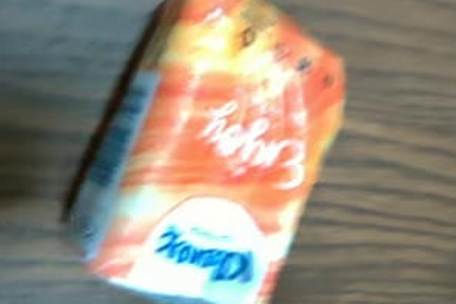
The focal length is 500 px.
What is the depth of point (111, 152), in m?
0.119
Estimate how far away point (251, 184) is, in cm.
12.9
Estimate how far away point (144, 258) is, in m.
0.117
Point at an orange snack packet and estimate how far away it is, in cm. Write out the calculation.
Location: (227, 119)
Edges: (151, 296), (277, 9)
Span in pixels = sqrt((277 - 151)**2 + (296 - 9)**2) = 313 px
Actual span ~ 7.8 cm
Depth = focal length * actual span / span in pixels = 500 * 7.8 / 313 = 12.5 cm
